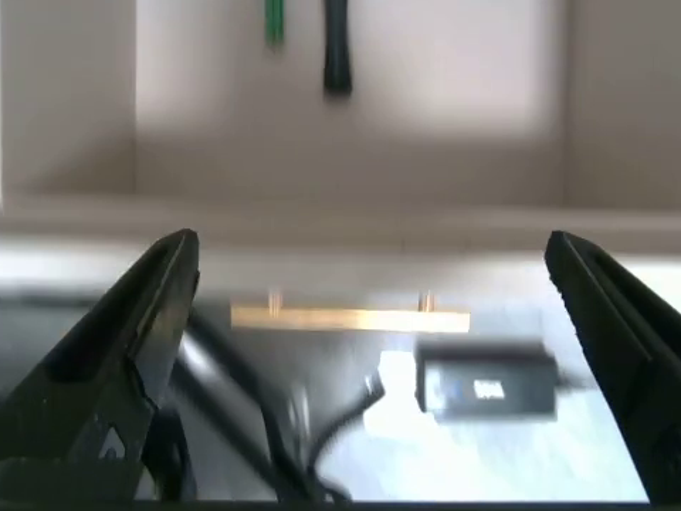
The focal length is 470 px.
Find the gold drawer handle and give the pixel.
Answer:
(351,318)

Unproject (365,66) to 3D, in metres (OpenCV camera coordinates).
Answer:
(0.019, -0.148, 0.358)

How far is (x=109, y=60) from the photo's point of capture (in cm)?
31.1

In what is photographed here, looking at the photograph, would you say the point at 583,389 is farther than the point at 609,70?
Yes

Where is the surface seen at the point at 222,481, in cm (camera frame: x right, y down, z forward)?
(-14.2, 27.1, 54.7)

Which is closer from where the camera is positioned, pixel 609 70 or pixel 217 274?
pixel 217 274

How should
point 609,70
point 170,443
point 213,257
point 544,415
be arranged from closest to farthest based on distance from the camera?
point 213,257, point 609,70, point 170,443, point 544,415

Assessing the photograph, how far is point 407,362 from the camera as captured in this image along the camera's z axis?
0.805m

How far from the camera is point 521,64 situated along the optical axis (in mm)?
354

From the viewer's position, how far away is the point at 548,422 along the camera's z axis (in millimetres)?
800

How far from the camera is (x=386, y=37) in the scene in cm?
35.5

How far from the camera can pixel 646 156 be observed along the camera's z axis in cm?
25.3

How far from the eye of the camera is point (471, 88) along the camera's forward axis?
35.8 centimetres

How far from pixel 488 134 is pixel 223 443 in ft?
1.449

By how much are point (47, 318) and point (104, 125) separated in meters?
0.340

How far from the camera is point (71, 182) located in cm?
27.5

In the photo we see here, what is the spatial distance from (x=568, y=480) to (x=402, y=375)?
0.360m

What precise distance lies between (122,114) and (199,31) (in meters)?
0.085
